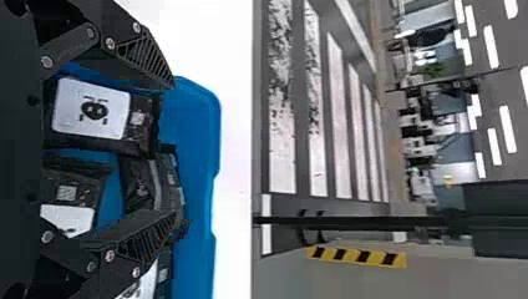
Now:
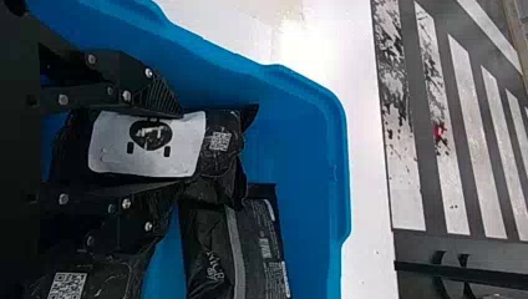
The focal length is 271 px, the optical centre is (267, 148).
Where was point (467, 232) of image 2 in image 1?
[324, 194]
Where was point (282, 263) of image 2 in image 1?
[180, 187]
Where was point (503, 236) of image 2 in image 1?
[349, 196]
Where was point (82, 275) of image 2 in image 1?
[74, 188]
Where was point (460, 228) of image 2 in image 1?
[320, 191]
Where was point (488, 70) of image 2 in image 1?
[353, 67]
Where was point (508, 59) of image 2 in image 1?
[368, 60]
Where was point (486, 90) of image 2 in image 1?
[350, 84]
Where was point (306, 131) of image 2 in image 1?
[197, 115]
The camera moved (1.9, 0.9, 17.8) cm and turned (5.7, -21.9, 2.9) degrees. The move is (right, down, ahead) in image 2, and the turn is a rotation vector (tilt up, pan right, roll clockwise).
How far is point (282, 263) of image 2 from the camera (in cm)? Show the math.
Same point in image 1: (180, 187)
Lens distortion: small
Corrected for the turn = (180, 187) rotated by (-5.7, 21.9, -2.9) degrees = (289, 215)
Parallax in y = 215 − 263 = -48 px
Pixels from centre = 215 − 148 = 67 px
Depth = (focal length × move down − pixels from centre × move ahead) ÷ parallax = (271 × 0.9 − 67 × 17.8) ÷ (-48) = (243.9 − 1192.6) ÷ (-48) = -948.7 ÷ (-48) = 19.8 cm
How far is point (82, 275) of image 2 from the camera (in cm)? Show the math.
Same point in image 1: (74, 188)
Lens distortion: small
Corrected for the turn = (74, 188) rotated by (-5.7, 21.9, -2.9) degrees = (202, 213)
Parallax in x = 202 − 82 = 120 px
Pixels from centre = 202 − 267 = -65 px
Depth = (focal length × move right − pixels from centre × move ahead) ÷ parallax = (271 × 1.9 − (-65) × 17.8) ÷ 120 = (514.9 − (-1157)) ÷ 120 = 1671.9 ÷ 120 = 13.9 cm
